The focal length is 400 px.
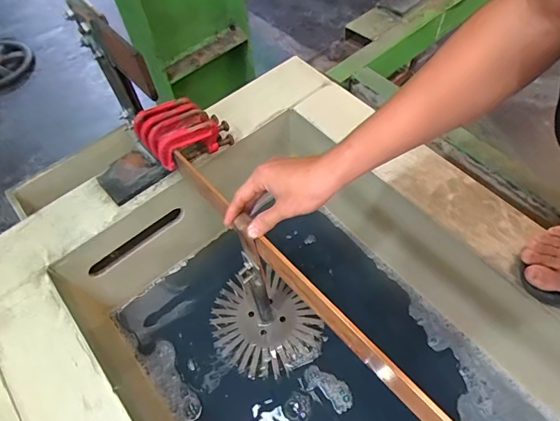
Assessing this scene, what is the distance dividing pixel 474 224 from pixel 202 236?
1.645 ft

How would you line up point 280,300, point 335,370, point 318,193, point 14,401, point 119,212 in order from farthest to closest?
point 280,300, point 335,370, point 119,212, point 14,401, point 318,193

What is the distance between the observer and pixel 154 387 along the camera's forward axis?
0.707 meters

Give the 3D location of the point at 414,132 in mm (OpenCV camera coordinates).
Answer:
(129, -75, 388)

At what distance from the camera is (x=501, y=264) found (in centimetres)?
56.1

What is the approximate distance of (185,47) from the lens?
95.1 cm

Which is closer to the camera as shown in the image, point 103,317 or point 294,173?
point 294,173

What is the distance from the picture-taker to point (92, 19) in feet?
1.485

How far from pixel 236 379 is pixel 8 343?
361mm

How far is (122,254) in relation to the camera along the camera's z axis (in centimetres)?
69.8

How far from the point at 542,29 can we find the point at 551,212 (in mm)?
369

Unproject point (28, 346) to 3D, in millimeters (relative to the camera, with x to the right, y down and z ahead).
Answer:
(-325, 176, 523)

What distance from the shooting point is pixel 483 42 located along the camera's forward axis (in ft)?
1.118

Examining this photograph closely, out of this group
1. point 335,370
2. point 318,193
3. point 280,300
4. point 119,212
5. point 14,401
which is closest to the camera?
point 318,193

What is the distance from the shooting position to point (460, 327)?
0.729 metres

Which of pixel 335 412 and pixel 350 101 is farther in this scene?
pixel 350 101

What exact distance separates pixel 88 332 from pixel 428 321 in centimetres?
61.5

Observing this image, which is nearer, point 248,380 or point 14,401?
point 14,401

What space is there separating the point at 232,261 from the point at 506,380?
600 millimetres

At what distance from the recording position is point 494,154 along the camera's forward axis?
2.131 feet

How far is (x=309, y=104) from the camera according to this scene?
752 millimetres

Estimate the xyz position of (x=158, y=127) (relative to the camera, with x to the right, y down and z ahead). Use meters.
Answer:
(-0.166, -0.112, 0.550)
